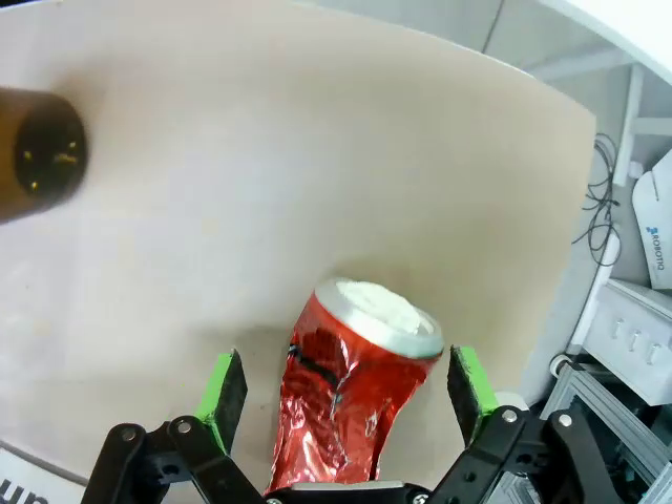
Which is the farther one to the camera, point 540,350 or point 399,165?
point 540,350

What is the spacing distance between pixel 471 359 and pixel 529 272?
0.07 m

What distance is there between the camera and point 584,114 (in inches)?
5.85

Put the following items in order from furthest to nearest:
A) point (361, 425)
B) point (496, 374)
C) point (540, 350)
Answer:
point (540, 350), point (496, 374), point (361, 425)

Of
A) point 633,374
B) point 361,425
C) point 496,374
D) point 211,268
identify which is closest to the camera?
point 361,425

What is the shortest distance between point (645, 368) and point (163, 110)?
131.4 centimetres

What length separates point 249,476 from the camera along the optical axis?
193mm

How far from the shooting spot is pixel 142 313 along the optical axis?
162mm

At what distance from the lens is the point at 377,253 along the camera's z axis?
16.1 cm

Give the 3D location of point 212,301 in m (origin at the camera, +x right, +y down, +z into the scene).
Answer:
(-0.055, 0.019, 0.162)

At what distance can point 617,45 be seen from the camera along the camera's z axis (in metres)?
0.14

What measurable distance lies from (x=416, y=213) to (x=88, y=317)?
0.540 feet

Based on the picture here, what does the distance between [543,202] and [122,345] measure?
0.22 meters

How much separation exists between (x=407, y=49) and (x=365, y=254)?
0.291 ft

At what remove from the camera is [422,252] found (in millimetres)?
162

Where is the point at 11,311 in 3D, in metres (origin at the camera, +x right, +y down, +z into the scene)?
(-0.184, 0.030, 0.157)

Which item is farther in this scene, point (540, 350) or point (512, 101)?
point (540, 350)

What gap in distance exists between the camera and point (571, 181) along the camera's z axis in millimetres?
157

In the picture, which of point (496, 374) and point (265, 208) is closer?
point (265, 208)

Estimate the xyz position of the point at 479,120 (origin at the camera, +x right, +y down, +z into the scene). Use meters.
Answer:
(0.061, -0.059, 0.148)

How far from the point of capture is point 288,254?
0.521 ft

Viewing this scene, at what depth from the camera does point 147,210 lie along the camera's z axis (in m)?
0.15

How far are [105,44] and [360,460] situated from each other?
208 millimetres
